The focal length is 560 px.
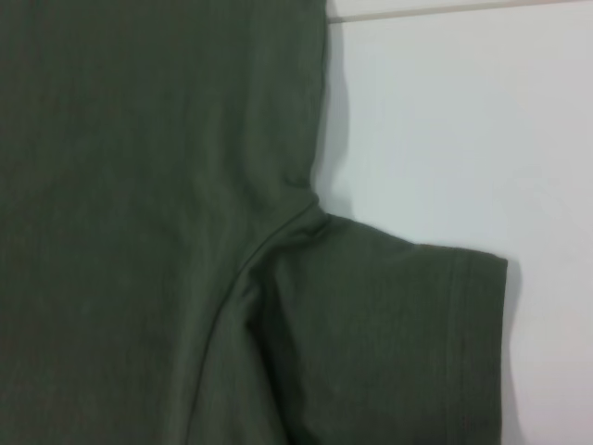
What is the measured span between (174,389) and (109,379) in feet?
0.094

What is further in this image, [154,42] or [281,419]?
[154,42]

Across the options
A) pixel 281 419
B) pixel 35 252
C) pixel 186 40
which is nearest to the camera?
pixel 281 419

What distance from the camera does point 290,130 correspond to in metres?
0.272

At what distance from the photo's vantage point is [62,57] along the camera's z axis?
31.5cm

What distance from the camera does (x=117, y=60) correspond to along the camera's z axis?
1.012 feet

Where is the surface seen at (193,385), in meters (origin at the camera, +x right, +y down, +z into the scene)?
(-0.043, 0.065, 0.225)

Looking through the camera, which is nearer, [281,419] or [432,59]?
[281,419]

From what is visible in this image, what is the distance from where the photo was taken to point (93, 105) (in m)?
0.298

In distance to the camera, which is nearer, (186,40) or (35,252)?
(35,252)

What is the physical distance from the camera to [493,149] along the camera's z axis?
0.833 ft

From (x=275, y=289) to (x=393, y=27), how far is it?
0.151 metres

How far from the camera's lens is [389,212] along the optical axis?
0.812ft

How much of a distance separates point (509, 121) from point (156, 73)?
0.180 meters

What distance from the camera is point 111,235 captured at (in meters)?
0.262

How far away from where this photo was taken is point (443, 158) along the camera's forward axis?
25.5 centimetres

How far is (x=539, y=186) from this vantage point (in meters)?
0.243

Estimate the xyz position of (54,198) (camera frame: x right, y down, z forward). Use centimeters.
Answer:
(-12.0, -1.2, 27.5)

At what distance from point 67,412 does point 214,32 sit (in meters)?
0.202

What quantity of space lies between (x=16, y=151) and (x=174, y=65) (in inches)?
3.64

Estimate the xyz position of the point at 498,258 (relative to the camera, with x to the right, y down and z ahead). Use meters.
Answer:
(0.081, 0.014, 0.233)

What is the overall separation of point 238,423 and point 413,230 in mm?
107

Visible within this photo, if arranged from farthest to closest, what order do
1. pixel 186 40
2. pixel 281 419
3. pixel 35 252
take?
pixel 186 40
pixel 35 252
pixel 281 419
